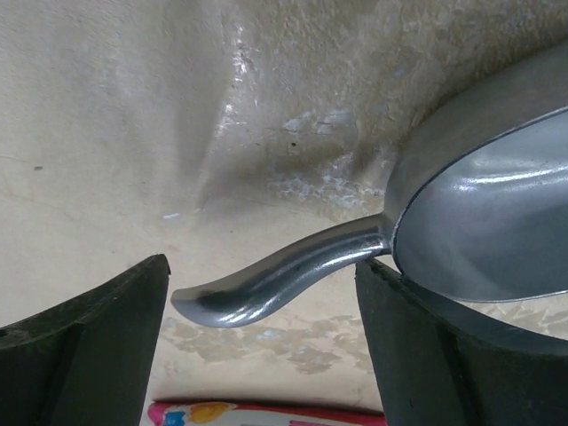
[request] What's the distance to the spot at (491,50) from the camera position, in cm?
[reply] The spot at (491,50) sits about 11.0 cm away.
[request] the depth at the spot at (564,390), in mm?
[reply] Maybe 50 mm.
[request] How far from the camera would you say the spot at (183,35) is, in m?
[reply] Roughly 0.111 m.
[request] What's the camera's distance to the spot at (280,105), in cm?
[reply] 12.8 cm from the camera.
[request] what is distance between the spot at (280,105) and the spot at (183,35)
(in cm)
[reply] roughly 3.6 cm
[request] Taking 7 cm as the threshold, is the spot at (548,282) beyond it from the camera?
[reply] Yes.
